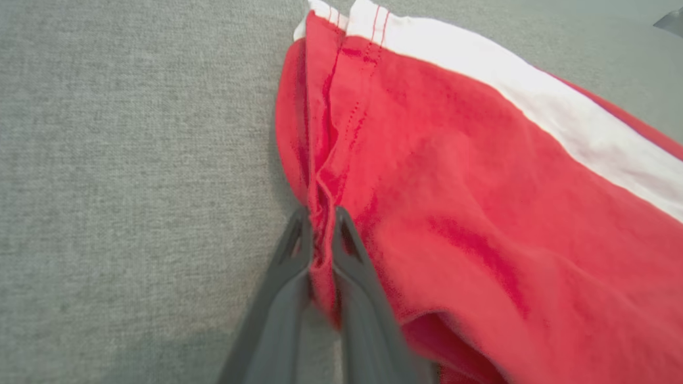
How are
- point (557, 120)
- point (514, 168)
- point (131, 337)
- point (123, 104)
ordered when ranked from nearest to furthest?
point (131, 337) → point (123, 104) → point (514, 168) → point (557, 120)

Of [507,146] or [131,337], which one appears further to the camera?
[507,146]

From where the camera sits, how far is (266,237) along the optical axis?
10.8 centimetres

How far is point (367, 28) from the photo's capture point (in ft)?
0.525

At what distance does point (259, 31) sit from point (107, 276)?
12.3 cm

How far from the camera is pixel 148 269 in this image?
91 millimetres

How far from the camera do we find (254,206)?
11.1cm

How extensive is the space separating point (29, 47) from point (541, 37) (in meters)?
0.304

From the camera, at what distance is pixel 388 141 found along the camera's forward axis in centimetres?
13.2

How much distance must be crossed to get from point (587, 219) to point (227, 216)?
0.158m

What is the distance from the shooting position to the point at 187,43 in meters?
0.132

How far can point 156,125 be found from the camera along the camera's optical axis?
11.1 cm

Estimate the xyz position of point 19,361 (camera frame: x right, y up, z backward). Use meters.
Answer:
(-0.084, -0.045, -0.072)

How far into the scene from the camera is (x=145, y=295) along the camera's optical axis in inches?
3.47

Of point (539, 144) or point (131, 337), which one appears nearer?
point (131, 337)

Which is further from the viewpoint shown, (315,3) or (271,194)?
(315,3)

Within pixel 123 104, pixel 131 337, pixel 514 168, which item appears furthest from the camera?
pixel 514 168

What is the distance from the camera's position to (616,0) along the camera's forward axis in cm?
77.1

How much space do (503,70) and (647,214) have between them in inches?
3.94

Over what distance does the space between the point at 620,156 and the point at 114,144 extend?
0.768 ft

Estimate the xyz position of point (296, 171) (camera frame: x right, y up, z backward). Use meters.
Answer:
(-0.016, 0.008, -0.116)

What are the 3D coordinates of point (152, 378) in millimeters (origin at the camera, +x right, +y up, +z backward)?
(-52, -52, -81)

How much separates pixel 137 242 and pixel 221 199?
3.0 cm
